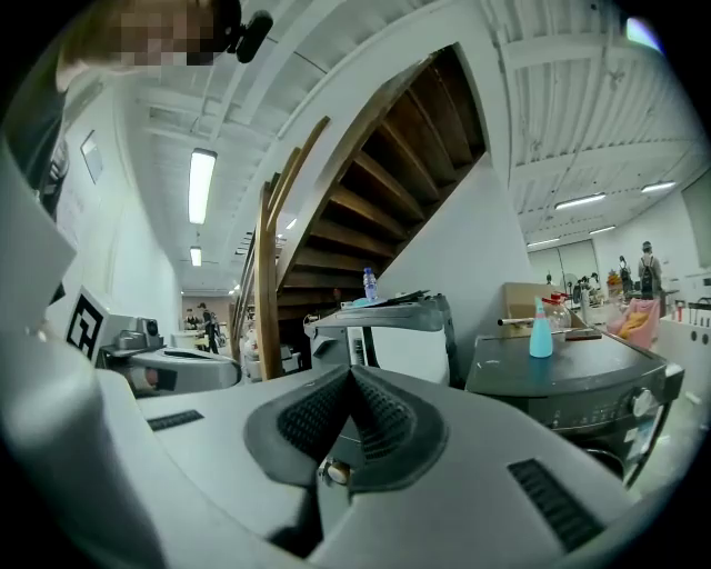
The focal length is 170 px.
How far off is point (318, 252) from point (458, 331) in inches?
64.14

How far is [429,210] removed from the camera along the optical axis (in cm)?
176.5

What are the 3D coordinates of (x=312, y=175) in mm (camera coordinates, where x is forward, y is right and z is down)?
(1273, -371, -916)

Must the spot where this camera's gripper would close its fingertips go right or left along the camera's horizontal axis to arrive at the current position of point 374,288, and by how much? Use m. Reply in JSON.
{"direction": "right", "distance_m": 0.116}

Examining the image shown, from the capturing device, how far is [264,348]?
4.013ft

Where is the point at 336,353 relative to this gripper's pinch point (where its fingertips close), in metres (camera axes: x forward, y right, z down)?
(0.632, -0.085, 0.285)

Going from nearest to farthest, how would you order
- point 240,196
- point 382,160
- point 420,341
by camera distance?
point 420,341, point 382,160, point 240,196

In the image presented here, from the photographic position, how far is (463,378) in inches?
57.84

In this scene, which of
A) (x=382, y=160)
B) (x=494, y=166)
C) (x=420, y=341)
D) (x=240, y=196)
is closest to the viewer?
(x=420, y=341)

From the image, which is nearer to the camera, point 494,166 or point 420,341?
point 420,341

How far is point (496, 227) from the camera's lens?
1381 millimetres

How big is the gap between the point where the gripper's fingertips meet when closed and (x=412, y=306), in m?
0.67

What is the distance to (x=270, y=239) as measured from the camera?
4.670ft

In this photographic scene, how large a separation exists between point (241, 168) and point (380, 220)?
1614 millimetres

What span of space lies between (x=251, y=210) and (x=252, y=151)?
3.311 ft

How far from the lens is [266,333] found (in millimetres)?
1255

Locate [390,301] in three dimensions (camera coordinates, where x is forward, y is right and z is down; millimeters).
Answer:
(792, 167, 98)

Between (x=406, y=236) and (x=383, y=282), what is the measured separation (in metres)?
0.65

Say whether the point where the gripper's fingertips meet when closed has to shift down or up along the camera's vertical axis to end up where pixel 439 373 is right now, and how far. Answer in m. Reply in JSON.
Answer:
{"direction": "down", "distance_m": 0.331}

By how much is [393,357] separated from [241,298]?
225.8 centimetres

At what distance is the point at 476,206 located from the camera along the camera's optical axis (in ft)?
4.86

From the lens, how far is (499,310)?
4.417ft

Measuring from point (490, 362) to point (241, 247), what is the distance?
13.390 ft

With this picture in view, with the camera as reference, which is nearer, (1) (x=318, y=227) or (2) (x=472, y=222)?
(1) (x=318, y=227)

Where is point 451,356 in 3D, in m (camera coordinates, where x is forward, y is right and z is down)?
(1.220, 0.800, 0.626)

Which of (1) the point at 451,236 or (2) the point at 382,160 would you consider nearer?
(2) the point at 382,160

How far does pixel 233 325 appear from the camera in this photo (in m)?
2.56
